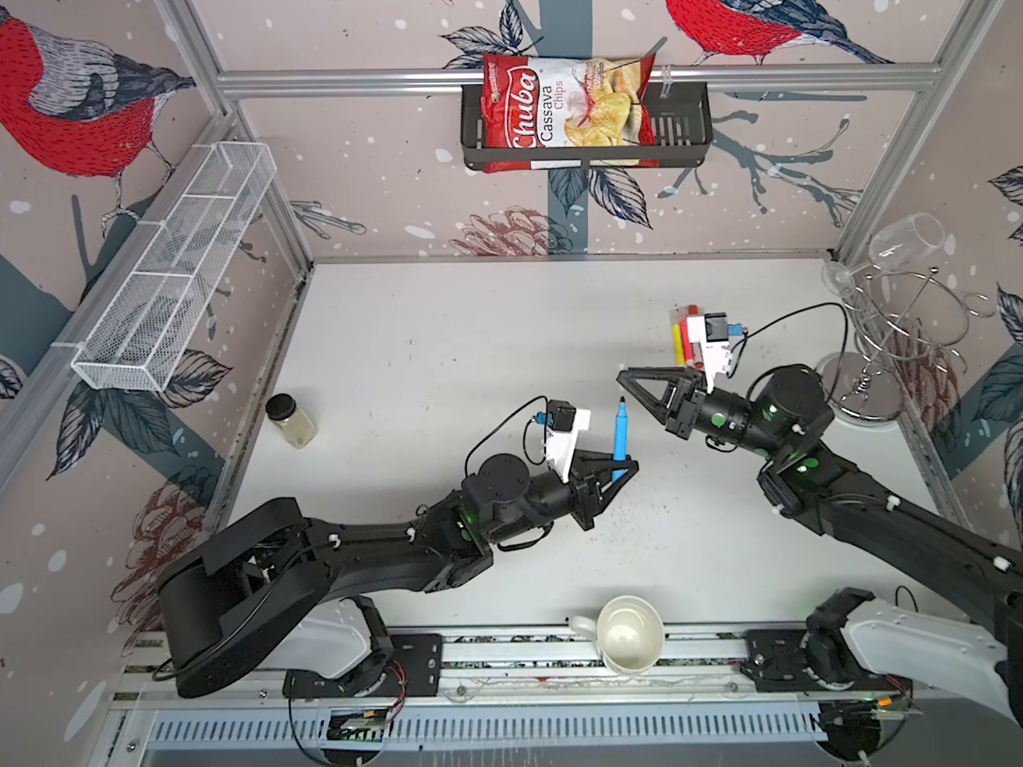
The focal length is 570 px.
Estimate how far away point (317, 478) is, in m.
0.938
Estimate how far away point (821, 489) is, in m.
0.586
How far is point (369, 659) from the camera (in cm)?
63.5
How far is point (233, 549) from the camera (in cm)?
45.6
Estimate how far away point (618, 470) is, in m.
0.715
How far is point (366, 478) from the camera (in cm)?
93.1
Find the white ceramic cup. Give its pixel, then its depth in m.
(628, 630), 0.768 m
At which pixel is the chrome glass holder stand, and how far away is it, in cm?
(911, 323), 103.2 cm
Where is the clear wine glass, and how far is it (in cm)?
(915, 235), 81.7 cm
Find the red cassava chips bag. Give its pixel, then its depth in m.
(541, 112), 0.899 m
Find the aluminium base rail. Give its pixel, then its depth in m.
(510, 688), 0.736 m
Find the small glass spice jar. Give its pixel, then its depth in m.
(297, 426), 0.918 m
